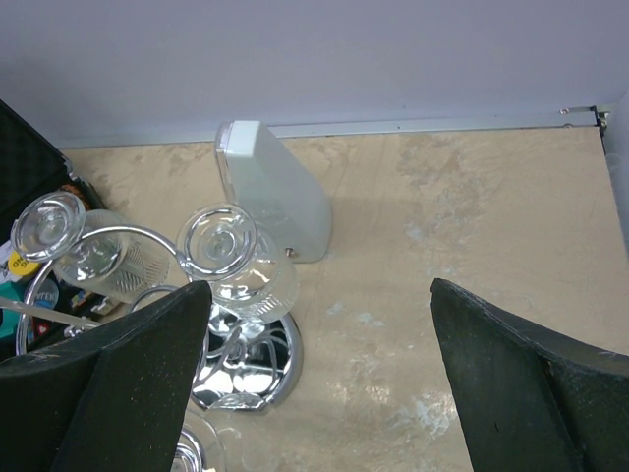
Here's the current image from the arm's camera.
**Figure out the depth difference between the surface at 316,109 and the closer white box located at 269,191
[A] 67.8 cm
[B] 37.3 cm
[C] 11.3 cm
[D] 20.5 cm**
[D]

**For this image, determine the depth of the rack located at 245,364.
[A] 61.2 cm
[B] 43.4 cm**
[B]

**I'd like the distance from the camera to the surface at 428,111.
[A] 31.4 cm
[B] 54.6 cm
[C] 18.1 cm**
[B]

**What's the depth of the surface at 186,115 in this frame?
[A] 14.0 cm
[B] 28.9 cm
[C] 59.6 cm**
[C]

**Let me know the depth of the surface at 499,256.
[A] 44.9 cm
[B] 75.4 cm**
[A]

